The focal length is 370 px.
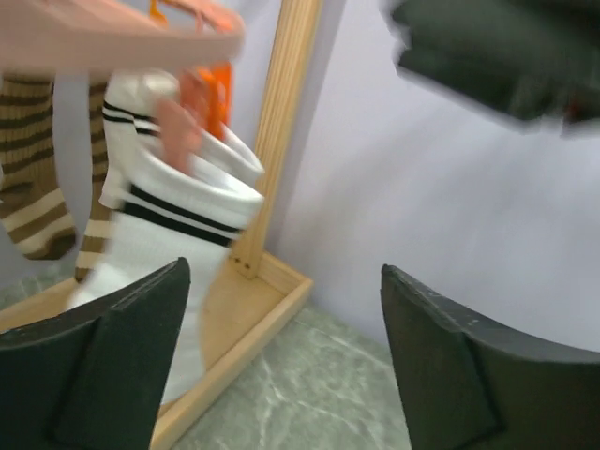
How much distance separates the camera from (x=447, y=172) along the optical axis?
19.02 inches

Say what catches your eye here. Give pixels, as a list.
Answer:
- orange clip [211,89]

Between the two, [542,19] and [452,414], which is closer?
[452,414]

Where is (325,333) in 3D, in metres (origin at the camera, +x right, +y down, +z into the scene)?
(0.044, 0.170, 0.588)

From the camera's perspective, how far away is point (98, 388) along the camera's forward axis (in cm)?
8.4

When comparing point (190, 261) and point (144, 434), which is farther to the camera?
point (190, 261)

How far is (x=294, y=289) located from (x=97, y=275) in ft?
1.308

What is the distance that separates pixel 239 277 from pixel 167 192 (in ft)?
1.430

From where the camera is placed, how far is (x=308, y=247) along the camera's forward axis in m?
0.628

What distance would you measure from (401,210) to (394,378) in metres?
0.255

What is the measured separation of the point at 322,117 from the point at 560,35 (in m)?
0.432

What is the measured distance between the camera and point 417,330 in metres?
0.104

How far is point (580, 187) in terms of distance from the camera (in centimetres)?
42.1

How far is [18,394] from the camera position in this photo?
2.38 inches

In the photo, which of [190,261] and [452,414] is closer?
[452,414]

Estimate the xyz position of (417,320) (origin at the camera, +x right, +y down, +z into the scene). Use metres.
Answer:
(0.034, 0.026, 0.104)

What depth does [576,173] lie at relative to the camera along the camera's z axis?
1.372ft

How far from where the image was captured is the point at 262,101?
49.0 centimetres
